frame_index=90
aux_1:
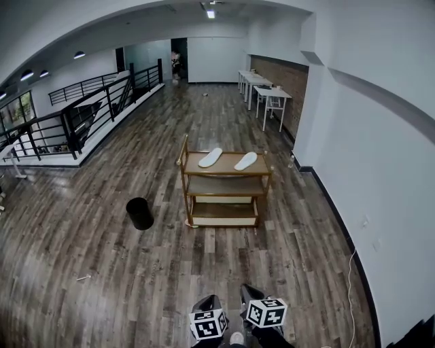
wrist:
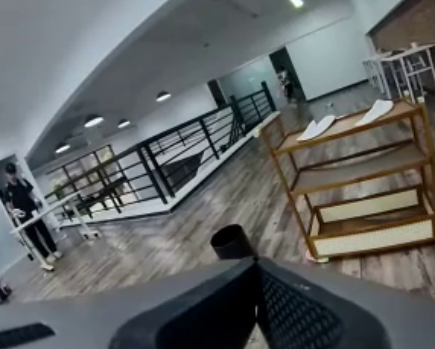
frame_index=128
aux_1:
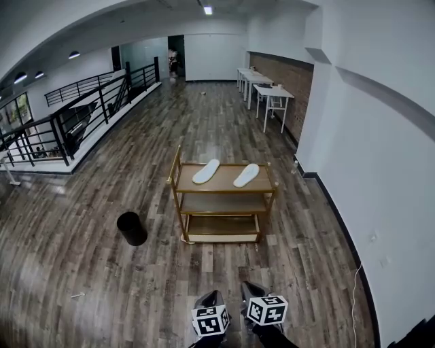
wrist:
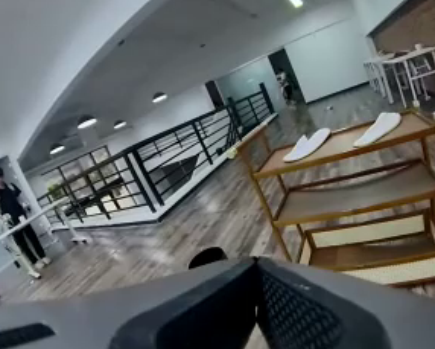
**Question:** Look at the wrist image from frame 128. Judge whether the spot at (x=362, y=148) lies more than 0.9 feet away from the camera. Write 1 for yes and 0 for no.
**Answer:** 1

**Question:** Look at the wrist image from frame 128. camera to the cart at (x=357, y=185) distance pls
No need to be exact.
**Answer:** The distance between the lens and the cart at (x=357, y=185) is 3 feet.

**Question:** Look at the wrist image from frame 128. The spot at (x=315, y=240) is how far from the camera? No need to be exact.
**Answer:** The spot at (x=315, y=240) sits 4 feet from the camera.

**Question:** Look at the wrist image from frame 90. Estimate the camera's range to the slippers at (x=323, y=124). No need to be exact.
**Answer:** Along the camera's viewing axis, the slippers at (x=323, y=124) is 3 feet out.

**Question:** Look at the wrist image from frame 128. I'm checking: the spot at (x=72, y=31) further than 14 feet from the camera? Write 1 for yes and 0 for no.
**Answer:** 0

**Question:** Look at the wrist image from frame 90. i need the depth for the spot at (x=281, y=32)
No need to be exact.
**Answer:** The spot at (x=281, y=32) appears at a camera distance of 16 feet.

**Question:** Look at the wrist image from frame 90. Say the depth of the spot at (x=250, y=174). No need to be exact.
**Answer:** From where the picture was taken, the spot at (x=250, y=174) is about 10 feet away.

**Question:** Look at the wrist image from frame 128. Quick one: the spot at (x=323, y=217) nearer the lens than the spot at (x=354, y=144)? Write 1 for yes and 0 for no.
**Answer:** 0

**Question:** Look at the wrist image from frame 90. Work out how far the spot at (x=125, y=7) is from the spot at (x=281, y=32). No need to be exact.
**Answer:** In the real scene, the spot at (x=125, y=7) and the spot at (x=281, y=32) are separated by 14 feet, point to point.

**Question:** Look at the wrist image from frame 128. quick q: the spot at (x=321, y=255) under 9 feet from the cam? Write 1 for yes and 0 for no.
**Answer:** 1

